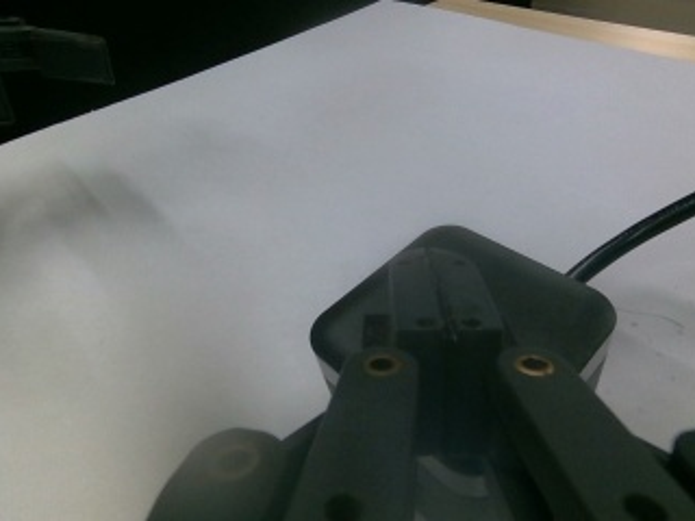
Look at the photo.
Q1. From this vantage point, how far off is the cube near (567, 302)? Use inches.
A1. ~3.6 in

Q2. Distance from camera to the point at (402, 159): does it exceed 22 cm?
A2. Yes

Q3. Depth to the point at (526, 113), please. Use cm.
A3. ~29.4 cm

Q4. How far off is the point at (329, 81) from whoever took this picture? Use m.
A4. ~0.388 m

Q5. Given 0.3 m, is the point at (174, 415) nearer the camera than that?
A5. Yes

